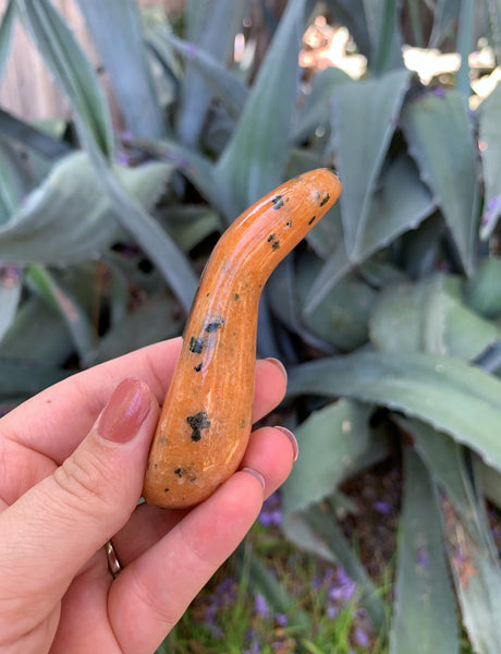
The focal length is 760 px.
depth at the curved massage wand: 18 centimetres.
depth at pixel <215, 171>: 30 centimetres.
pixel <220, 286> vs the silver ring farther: The silver ring.
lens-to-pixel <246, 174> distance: 29 centimetres.
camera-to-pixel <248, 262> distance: 18 centimetres.
